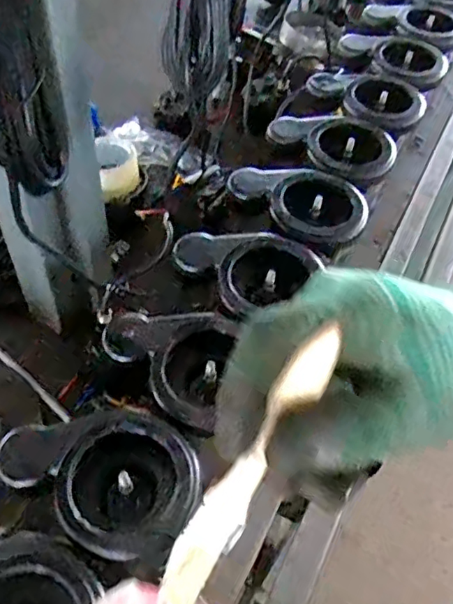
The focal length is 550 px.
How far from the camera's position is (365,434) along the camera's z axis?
213mm

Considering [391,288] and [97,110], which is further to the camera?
[97,110]

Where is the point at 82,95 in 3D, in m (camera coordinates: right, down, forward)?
(-0.132, -0.190, 0.503)

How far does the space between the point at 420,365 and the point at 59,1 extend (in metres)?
0.397

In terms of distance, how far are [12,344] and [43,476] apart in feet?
0.910

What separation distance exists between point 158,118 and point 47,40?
0.481m

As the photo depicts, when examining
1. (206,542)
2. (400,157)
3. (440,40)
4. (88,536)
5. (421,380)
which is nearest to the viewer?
(421,380)

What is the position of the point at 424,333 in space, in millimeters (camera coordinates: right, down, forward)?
(77, 12, 215)

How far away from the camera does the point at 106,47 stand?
2.765ft

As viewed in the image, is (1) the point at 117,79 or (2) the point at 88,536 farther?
(1) the point at 117,79

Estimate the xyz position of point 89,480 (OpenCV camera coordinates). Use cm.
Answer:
(-11.1, 14.4, 44.5)

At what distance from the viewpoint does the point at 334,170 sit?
68.3cm

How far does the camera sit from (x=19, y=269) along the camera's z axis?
2.104 ft

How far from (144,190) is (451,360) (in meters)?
0.678

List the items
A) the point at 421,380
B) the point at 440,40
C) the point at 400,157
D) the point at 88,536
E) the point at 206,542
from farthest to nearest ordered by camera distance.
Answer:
1. the point at 400,157
2. the point at 440,40
3. the point at 88,536
4. the point at 206,542
5. the point at 421,380

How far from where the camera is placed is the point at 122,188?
0.789 m

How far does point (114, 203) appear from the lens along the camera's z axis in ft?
2.545

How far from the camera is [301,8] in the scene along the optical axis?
1.175 metres

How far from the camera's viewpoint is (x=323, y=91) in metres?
0.802

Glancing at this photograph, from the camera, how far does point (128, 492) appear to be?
0.446 m

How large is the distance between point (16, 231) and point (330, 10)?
88.6 cm

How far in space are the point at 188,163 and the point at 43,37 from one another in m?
0.482

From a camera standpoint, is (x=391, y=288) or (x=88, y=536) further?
(x=88, y=536)
